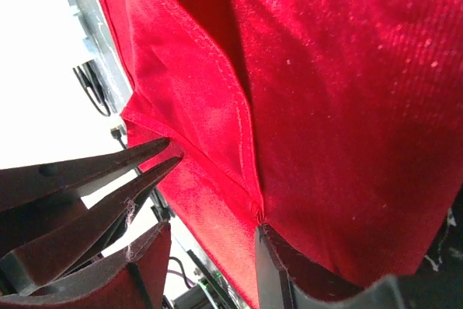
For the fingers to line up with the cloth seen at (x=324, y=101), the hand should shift 1.2 in to the right.
